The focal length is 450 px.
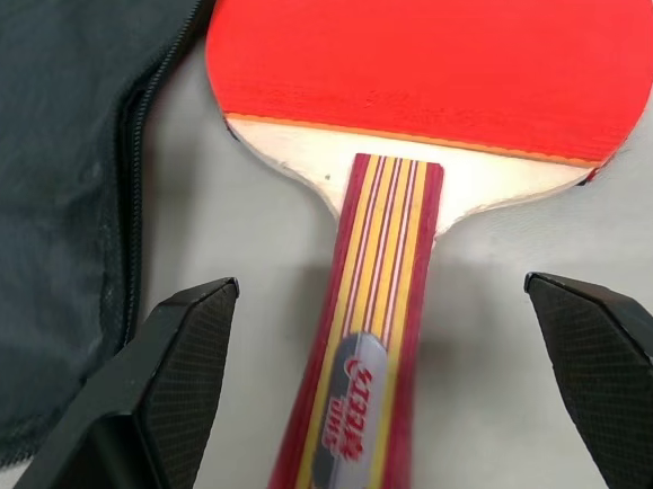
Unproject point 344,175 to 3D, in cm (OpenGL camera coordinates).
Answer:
(0.6, 2.2, -14.4)

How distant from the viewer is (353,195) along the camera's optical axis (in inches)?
5.27

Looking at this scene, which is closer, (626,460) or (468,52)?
(626,460)

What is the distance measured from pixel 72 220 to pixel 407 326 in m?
0.121

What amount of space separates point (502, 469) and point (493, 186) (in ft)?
0.266

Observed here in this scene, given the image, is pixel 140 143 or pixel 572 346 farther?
pixel 140 143

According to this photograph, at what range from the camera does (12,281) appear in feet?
0.491

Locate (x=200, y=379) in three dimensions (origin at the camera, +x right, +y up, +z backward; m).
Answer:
(-0.023, -0.024, -0.079)

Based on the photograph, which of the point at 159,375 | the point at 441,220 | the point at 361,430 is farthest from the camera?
the point at 441,220

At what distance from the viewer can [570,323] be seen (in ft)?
0.283

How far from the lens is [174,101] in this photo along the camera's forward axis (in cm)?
17.3

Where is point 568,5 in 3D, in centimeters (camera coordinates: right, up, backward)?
(8.7, 8.6, -15.8)

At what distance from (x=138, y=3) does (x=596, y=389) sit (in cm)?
21.5

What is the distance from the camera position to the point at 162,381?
65mm

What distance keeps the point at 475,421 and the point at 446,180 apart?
0.235ft

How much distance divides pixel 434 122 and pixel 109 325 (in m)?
0.124

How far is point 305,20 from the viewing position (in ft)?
0.551

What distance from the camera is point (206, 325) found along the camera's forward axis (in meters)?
0.084

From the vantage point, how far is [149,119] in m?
0.170

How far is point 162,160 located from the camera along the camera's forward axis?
16.3 centimetres

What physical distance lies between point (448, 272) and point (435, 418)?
4.3 centimetres

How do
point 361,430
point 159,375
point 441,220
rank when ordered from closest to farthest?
point 159,375, point 361,430, point 441,220

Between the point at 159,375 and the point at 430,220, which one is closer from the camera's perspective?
the point at 159,375
